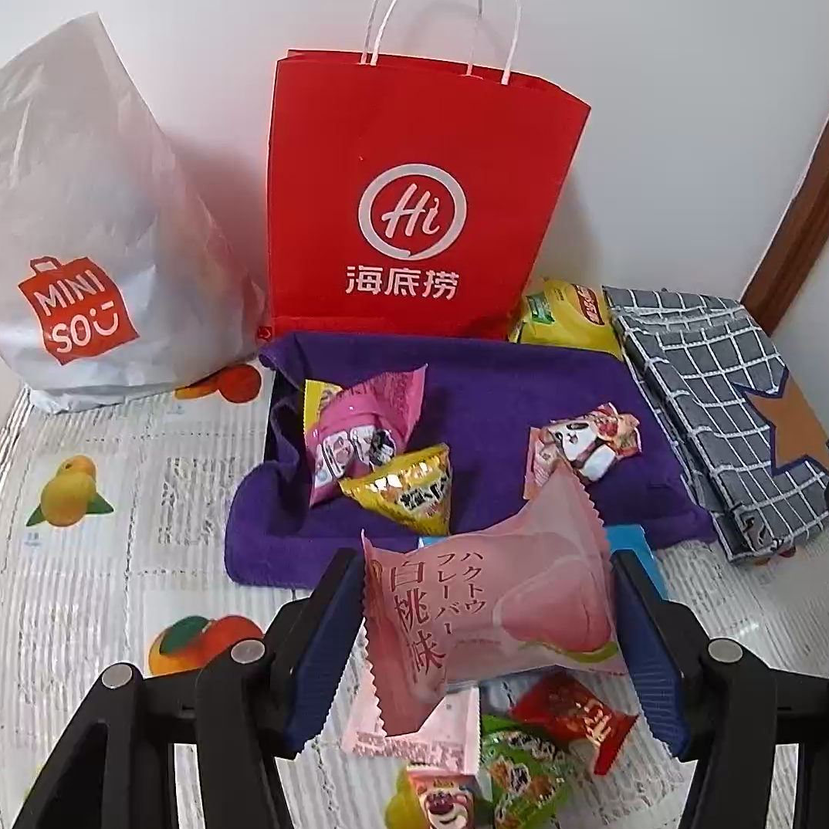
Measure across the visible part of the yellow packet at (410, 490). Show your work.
Actual size ≈ 6.8 cm
Edge pixels: (341, 490), (451, 490)
Size in the image = 451 - 341 = 110 px
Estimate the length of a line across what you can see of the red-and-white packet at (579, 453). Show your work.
Actual size ≈ 5.1 cm
Edge pixels: (568, 419), (589, 483)
Size in the image = √((589 - 568)² + (483 - 419)²) = 67 px
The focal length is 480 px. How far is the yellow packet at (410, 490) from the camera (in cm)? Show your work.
Distance from the camera = focal length · actual size / size in the image = 480 · 6.8 / 110 = 29.7 cm
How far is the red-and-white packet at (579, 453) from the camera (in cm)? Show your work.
Distance from the camera = focal length · actual size / size in the image = 480 · 5.1 / 67 = 36.5 cm
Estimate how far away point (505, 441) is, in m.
0.409
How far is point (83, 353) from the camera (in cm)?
27.0
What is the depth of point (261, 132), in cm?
33.4
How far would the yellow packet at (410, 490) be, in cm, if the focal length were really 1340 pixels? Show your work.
Distance from the camera = focal length · actual size / size in the image = 1340 · 6.8 / 110 = 82.8 cm
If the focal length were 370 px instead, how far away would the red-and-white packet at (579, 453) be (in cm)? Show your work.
Distance from the camera = focal length · actual size / size in the image = 370 · 5.1 / 67 = 28.2 cm
